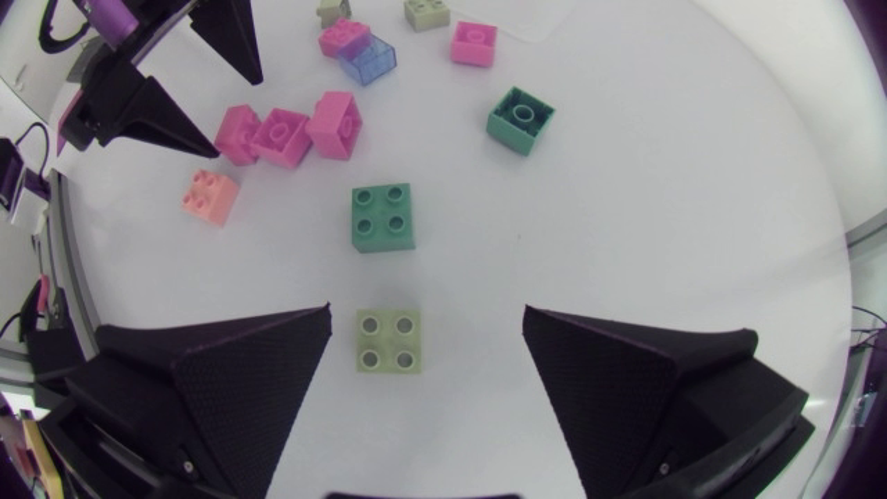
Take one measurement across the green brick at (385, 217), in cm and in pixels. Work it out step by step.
Actual size ~ 3.1 cm
Opposite edges: (350, 221), (411, 215)
Apparent size = sqrt((411 - 350)**2 + (221 - 215)**2) = 61 px
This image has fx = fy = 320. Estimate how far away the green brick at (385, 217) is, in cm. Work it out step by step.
Distance from the camera = focal length * actual size / apparent size = 320 * 3.1 / 61 = 16.3 cm
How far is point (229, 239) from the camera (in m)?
0.18
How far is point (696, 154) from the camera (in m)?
0.19
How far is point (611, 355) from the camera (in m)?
0.06
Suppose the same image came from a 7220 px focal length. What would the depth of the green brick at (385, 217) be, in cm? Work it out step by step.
Distance from the camera = focal length * actual size / apparent size = 7220 * 3.1 / 61 = 366.9 cm
